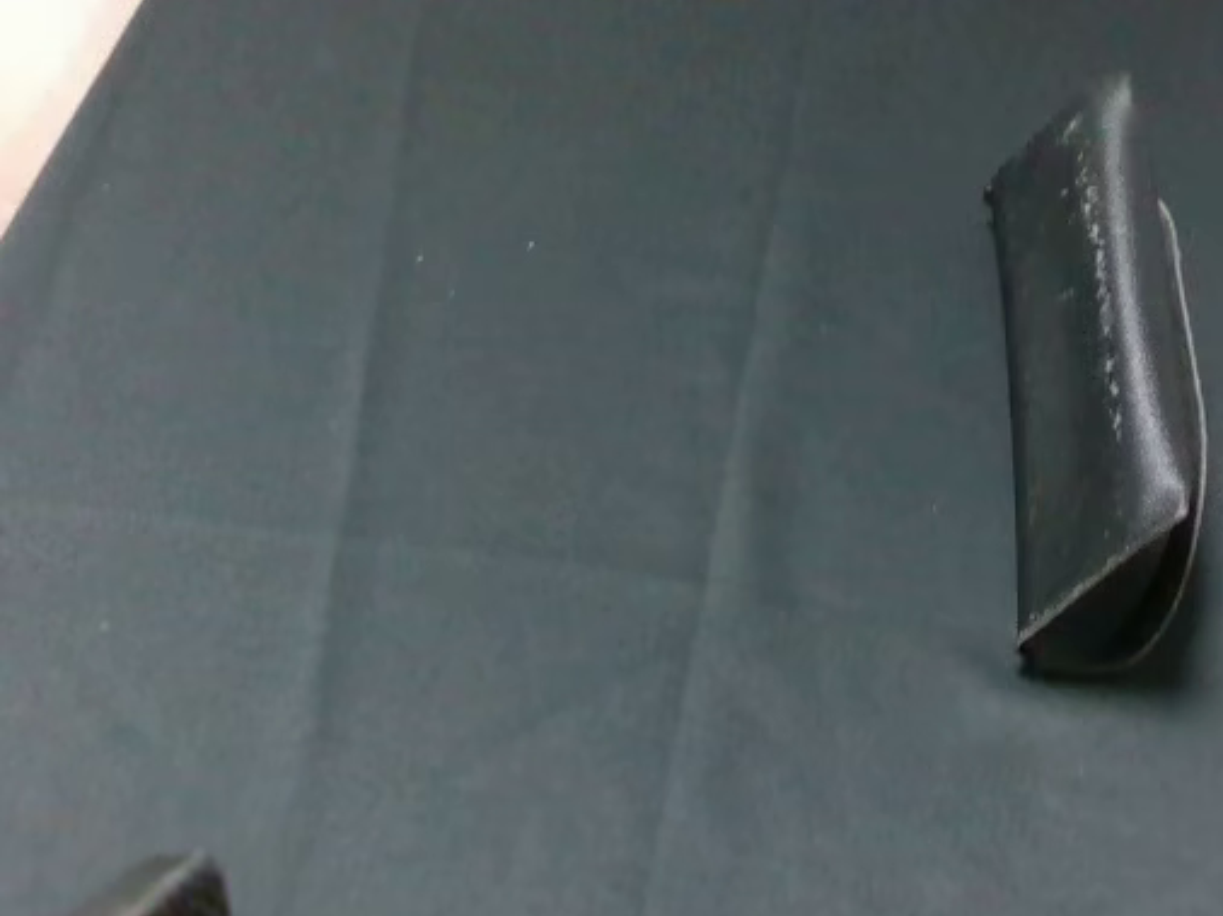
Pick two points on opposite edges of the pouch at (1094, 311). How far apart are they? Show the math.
Physical span ~ 17.5 cm
Edges: (1080, 98), (1120, 669)
Span in pixels = sqrt((1120 - 1080)**2 + (669 - 98)**2) = 572 px
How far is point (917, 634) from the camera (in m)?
0.42
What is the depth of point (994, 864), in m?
0.39
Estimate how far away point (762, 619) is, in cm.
42.1
